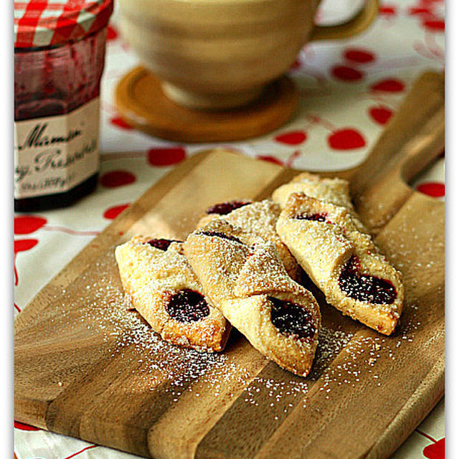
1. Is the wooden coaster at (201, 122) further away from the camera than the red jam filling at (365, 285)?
Yes.
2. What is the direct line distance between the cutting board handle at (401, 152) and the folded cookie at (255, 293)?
17.9 centimeters.
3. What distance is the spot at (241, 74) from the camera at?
61.5 centimeters.
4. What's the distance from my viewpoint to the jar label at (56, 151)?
55.6 centimeters.
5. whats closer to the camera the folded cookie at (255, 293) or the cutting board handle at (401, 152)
The folded cookie.
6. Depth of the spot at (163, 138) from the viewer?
64.5 centimeters.
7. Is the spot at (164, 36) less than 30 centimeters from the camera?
No.
